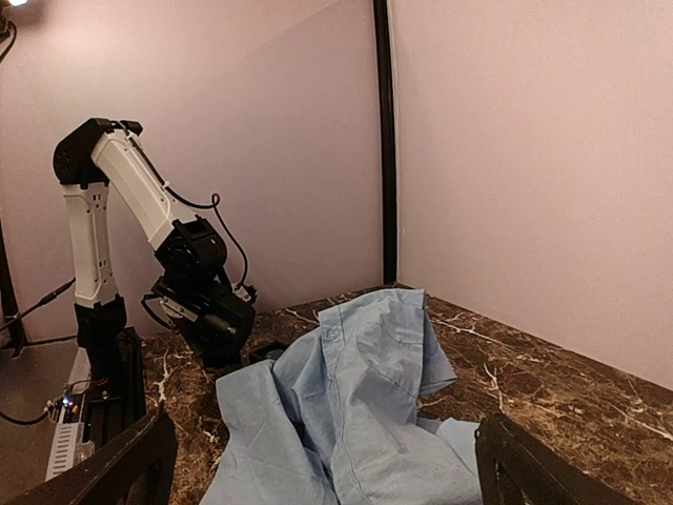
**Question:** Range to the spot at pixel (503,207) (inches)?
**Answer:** roughly 27.5 inches

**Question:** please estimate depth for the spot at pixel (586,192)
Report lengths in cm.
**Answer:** roughly 52.5 centimetres

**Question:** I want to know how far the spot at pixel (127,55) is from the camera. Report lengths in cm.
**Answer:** roughly 63.0 centimetres

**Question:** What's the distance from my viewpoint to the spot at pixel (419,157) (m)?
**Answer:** roughly 0.913 metres

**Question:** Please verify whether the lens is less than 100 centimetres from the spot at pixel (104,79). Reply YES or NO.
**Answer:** YES

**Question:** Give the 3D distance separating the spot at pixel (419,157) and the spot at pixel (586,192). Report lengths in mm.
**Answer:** roughly 469 millimetres

